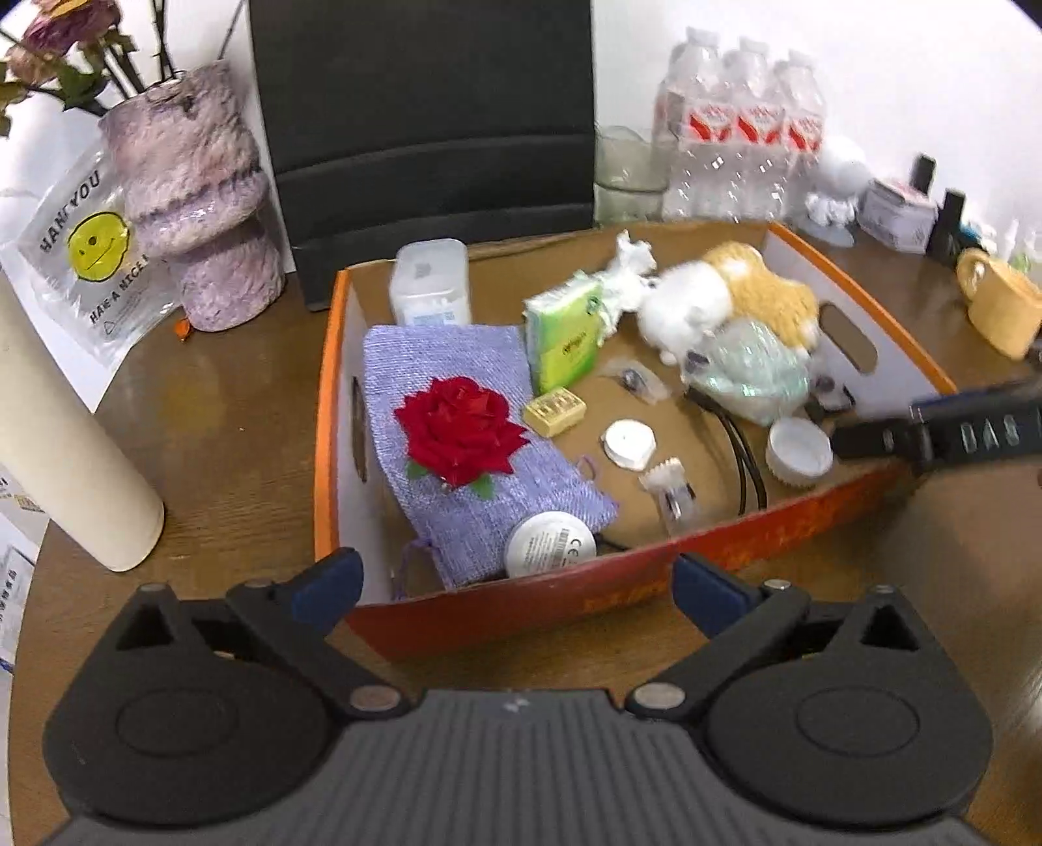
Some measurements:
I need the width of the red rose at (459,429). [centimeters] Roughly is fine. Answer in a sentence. Edge to edge, the red rose at (459,429) spans 5 cm.
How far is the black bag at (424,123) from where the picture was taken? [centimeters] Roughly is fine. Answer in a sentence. In this image, the depth of the black bag at (424,123) is roughly 30 cm.
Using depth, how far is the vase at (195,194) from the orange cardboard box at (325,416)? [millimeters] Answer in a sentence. The vase at (195,194) and the orange cardboard box at (325,416) sit about 257 mm from each other.
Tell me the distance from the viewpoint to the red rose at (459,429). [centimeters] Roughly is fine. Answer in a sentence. In camera coordinates, the red rose at (459,429) has a depth of 22 cm.
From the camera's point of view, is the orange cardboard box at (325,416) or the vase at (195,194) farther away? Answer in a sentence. Out of the vase at (195,194) and the orange cardboard box at (325,416), the one further from the camera is the vase.
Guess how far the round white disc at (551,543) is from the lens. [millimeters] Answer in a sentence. Relative to the camera, the round white disc at (551,543) sits at a depth of 198 mm.
